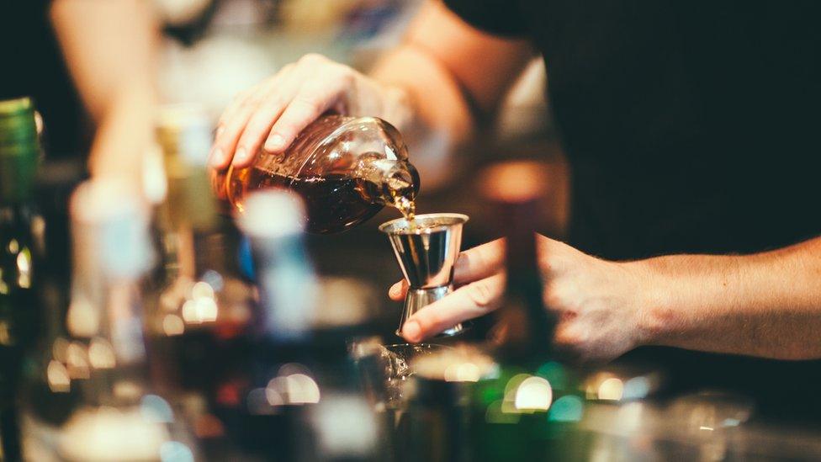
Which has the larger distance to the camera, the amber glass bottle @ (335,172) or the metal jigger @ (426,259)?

The amber glass bottle.

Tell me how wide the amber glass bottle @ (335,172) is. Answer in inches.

3.5in.

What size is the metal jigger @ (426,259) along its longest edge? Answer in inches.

3.2in.

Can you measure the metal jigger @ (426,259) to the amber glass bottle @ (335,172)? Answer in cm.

16.5cm.

